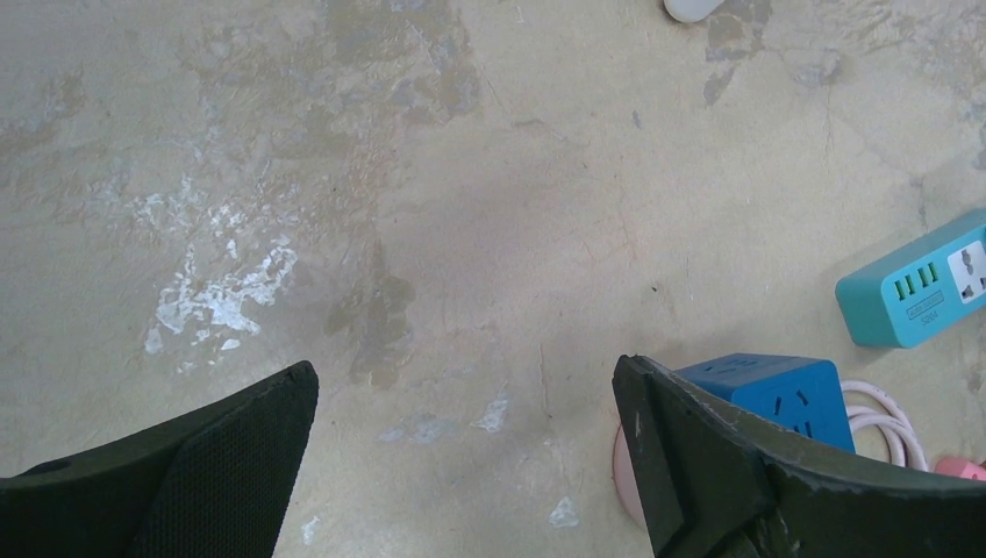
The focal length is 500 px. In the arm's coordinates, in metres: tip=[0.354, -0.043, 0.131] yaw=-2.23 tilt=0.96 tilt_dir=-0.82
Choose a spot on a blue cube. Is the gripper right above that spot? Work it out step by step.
Blue cube: at (767, 396)
Where the gripper would land: (433, 352)
Gap right in the image ≈ 0.132 m
Gap up in the image ≈ -0.018 m
Image right, in the arm's axes = (cos(yaw), sin(yaw)) = (cos(-2.23), sin(-2.23)) = (-0.612, -0.790)
Image up, in the arm's axes = (-sin(yaw), cos(yaw)) = (0.790, -0.612)
Move = gap right × image right + gap up × image up = 0.132 × (-0.612, -0.790) + (-0.018) × (0.790, -0.612) = (-0.095, -0.093) m
Goal = tip + move = (0.354, -0.043) + (-0.095, -0.093) = (0.259, -0.136) m
Length of the move = √((-0.095)² + (-0.093)²) = 0.133 m
Lined up (within 0.02 m)? 0.133 ≥ 0.02, so no
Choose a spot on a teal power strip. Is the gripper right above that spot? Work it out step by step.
Teal power strip: at (919, 280)
Where the gripper would land: (433, 352)
Gap right in the image ≈ 0.304 m
Gap up in the image ≈ 0.044 m
Image right, in the arm's axes = (cos(yaw), sin(yaw)) = (cos(-2.23), sin(-2.23)) = (-0.612, -0.790)
Image up, in the arm's axes = (-sin(yaw), cos(yaw)) = (0.790, -0.612)
Move = gap right × image right + gap up × image up = 0.304 × (-0.612, -0.790) + 0.044 × (0.790, -0.612) = (-0.151, -0.267) m
Goal = tip + move = (0.354, -0.043) + (-0.151, -0.267) = (0.203, -0.310) m
Length of the move = √((-0.151)² + (-0.267)²) = 0.307 m
Lined up (within 0.02 m)? 0.307 ≥ 0.02, so no
